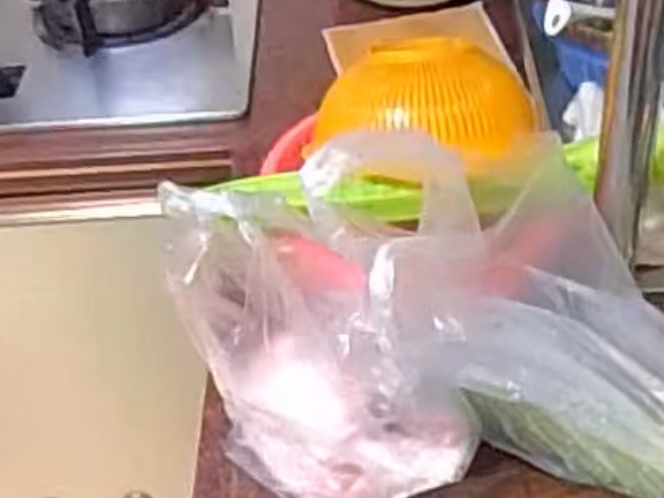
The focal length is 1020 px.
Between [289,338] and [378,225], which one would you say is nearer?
[378,225]

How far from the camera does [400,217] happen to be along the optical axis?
23.22 inches

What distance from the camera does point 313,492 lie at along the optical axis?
684 mm

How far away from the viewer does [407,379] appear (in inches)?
25.53

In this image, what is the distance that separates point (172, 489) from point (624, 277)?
0.890m

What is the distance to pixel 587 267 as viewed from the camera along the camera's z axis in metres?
0.687

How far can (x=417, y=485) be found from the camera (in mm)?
669

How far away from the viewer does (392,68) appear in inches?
29.54

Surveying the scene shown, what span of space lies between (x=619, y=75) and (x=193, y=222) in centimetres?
27.6

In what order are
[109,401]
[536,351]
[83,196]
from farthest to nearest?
[109,401], [83,196], [536,351]

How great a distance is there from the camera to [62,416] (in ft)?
4.467

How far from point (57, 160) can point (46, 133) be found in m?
0.041

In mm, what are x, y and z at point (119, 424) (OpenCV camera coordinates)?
(-284, 235, 1367)

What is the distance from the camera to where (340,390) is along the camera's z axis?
68.0 cm

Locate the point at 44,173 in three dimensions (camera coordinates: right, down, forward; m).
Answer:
(-0.291, -0.076, 1.045)

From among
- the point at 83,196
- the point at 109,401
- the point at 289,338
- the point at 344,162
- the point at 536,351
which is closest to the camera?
the point at 344,162

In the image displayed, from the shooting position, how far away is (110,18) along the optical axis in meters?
1.185

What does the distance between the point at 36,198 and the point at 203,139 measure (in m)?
0.193

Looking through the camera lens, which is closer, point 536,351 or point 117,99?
point 536,351

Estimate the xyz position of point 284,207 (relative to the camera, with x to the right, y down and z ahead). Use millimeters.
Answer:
(-27, -24, 588)

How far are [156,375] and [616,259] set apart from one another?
31.01 inches

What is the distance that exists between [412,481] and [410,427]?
3.8 centimetres

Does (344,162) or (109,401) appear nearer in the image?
(344,162)
